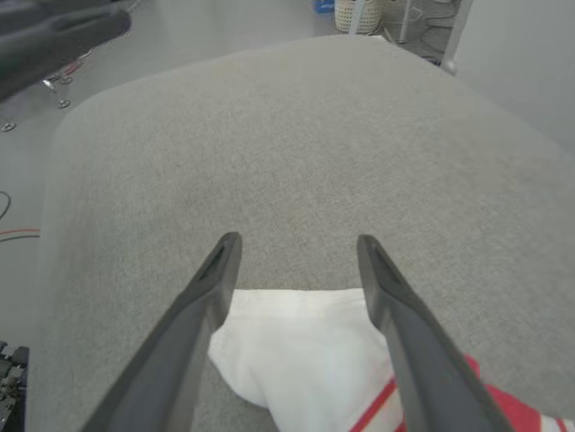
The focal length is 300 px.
The point at x=380, y=42 and the point at x=459, y=167: which is further from the camera?
point at x=380, y=42
Depth comparison between the point at x=456, y=61 and the point at x=339, y=188: which is farther?
point at x=456, y=61
depth of the point at x=260, y=228
Answer in centimetres. Digits only.
22.0
Tell me how far into the scene the point at x=156, y=93 sits, measured from the camera. Answer in centimetres. Digits only.
36.4
